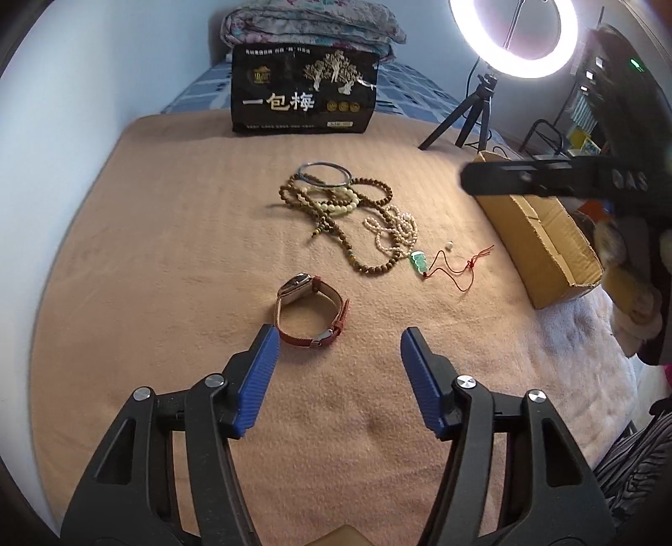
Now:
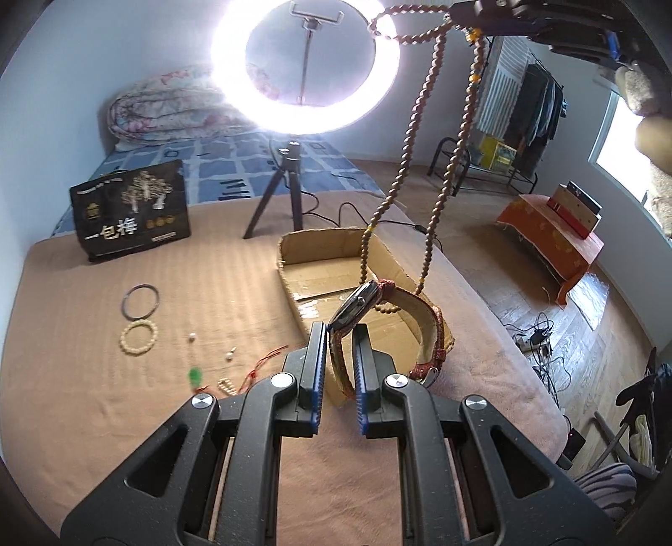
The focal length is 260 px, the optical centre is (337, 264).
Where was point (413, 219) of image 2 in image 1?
hidden
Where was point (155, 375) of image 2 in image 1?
[365, 254]
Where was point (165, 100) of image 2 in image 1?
[290, 19]
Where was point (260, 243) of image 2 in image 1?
[438, 157]
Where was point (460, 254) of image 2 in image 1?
hidden
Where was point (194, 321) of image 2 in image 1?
[402, 206]
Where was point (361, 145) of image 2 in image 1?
hidden
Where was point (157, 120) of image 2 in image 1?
[279, 37]
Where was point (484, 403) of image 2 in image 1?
on the gripper
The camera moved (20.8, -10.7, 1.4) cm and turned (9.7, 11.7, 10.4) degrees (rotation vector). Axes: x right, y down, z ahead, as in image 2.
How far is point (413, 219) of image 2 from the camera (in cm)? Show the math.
Match in image 1: hidden, so can't triangulate
Depth ≈ 135.4 cm
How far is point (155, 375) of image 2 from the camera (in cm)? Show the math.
Match in image 1: (365, 254)
Lens distortion: too large to triangulate
Depth ≈ 24.7 cm
